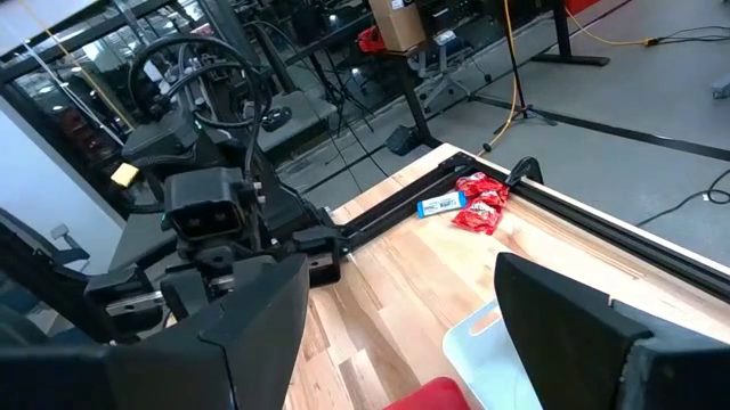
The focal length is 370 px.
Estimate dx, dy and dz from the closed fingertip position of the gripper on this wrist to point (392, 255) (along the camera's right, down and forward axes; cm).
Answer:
(2.7, 7.4, 56.4)

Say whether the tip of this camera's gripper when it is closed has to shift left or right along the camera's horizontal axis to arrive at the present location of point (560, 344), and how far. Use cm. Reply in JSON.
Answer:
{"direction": "right", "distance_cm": 2.8}

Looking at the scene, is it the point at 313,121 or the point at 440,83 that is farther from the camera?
the point at 440,83

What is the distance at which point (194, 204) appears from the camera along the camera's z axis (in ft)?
0.846

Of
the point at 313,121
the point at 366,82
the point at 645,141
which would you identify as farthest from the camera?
the point at 366,82

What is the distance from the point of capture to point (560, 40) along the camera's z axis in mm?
3063

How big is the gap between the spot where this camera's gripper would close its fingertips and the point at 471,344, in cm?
35.7

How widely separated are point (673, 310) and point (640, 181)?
1.619m

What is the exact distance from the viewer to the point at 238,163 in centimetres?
38.2

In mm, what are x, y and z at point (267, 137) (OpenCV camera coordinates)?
(-314, -204, 1109)

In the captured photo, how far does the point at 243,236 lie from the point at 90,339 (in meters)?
0.529

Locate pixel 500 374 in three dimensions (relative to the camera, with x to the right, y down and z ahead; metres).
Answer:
(0.147, 0.195, 0.423)

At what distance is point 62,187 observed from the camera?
2850 mm

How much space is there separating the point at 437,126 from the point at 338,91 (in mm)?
1199

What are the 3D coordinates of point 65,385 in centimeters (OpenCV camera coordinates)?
(-3.0, 1.7, 3.5)

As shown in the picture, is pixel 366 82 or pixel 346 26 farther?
pixel 366 82

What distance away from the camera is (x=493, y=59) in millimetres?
3703

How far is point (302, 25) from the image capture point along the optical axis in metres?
3.262

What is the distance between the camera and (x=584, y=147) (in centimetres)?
209.1

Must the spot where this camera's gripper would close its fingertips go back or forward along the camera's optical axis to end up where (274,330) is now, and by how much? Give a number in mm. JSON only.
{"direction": "back", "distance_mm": 32}

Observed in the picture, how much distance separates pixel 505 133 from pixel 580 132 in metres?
0.477

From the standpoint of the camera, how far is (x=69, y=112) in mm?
2963

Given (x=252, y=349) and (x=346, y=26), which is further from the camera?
(x=346, y=26)

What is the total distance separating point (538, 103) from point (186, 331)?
3.026 metres

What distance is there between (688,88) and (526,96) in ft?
3.285

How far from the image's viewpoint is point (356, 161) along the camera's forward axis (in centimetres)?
315.0

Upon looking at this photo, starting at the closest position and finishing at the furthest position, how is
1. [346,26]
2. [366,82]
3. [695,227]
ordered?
[695,227] → [346,26] → [366,82]
